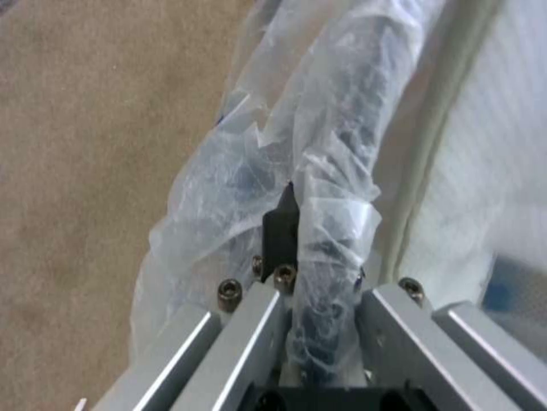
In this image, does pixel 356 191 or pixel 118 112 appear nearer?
pixel 356 191

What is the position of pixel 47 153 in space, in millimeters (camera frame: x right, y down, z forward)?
(-368, -65, 446)

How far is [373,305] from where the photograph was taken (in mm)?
89

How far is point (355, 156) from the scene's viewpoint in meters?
0.102

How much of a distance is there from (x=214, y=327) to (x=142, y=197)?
0.430m

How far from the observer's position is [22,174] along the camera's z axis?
430 millimetres

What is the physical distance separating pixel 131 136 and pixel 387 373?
51.1 centimetres

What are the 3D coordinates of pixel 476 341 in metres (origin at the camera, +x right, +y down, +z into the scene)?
(0.055, 0.027, 0.073)

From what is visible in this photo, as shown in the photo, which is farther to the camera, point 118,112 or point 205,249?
point 118,112

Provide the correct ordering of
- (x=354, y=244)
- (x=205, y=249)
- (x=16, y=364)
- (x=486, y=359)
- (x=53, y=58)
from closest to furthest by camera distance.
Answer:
(x=486, y=359) < (x=354, y=244) < (x=205, y=249) < (x=16, y=364) < (x=53, y=58)

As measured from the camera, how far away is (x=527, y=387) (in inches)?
2.44

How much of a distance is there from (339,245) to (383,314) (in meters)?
0.022

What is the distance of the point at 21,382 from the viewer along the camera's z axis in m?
0.364

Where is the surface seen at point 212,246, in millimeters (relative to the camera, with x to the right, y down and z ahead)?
(-33, 16, 151)

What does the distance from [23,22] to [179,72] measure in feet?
0.908

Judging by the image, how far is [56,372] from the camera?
1.226 feet

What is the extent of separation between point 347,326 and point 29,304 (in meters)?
0.478

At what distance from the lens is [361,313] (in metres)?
0.097

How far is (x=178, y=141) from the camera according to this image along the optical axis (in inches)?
19.95

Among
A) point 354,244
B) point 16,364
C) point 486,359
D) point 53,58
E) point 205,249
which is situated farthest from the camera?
point 53,58

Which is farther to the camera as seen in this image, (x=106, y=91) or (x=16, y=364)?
(x=106, y=91)

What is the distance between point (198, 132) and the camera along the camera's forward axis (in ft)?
1.711

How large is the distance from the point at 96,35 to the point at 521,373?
2.190ft
